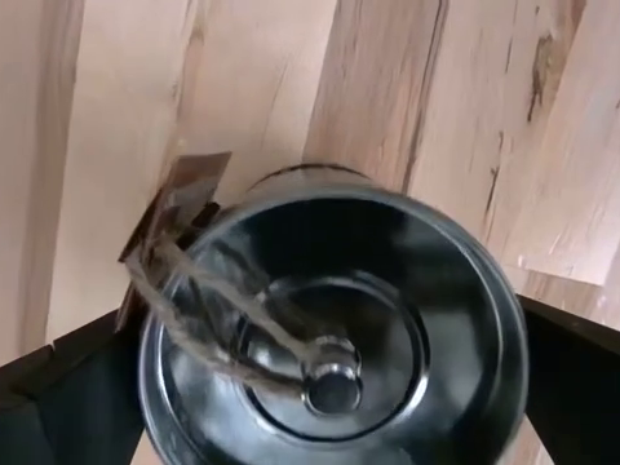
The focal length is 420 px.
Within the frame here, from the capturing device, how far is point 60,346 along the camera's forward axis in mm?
71

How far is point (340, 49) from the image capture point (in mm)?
158

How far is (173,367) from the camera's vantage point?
0.080 m

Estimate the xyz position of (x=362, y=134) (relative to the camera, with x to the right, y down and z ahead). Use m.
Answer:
(0.020, -0.038, 0.164)

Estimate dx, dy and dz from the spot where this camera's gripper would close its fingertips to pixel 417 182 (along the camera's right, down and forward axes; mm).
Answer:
(35, -39, 59)

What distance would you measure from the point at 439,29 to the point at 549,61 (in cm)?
4.4

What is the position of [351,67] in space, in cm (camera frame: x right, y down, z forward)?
(1.6, -6.2, 15.9)

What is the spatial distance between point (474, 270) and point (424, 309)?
12 mm

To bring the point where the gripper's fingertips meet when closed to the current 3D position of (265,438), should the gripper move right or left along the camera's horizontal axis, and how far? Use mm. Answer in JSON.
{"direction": "left", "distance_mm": 17}

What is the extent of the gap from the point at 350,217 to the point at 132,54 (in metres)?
0.125

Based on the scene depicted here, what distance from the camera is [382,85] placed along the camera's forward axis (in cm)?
16.1

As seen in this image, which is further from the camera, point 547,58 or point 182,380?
point 547,58

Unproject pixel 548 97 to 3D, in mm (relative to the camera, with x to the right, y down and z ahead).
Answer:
(92, -52, 163)

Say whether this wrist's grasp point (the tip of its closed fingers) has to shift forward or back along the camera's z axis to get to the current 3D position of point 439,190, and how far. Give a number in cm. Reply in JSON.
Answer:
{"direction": "forward", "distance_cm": 6.0}

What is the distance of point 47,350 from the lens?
0.228 feet

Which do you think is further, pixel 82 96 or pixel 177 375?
pixel 82 96

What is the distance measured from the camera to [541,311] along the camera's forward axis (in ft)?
0.297

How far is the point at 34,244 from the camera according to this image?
0.169 metres

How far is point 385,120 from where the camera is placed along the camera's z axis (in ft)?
0.536

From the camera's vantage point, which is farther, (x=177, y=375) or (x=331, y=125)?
(x=331, y=125)

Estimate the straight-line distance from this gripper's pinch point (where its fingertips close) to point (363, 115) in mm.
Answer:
85

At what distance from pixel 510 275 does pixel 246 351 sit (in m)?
0.137

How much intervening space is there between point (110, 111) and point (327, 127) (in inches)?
3.33

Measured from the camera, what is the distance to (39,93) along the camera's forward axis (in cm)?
15.8
